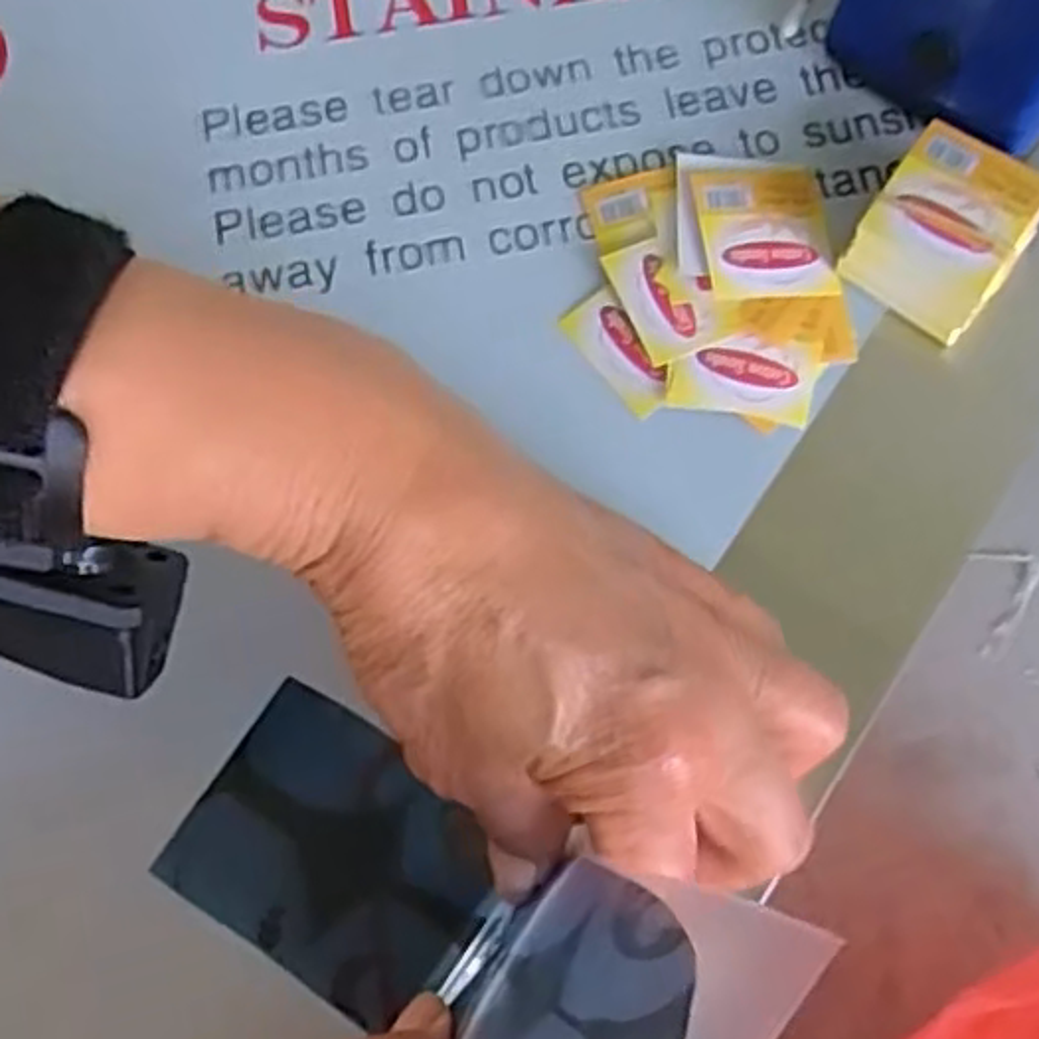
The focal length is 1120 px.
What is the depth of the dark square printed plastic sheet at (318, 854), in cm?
28.3
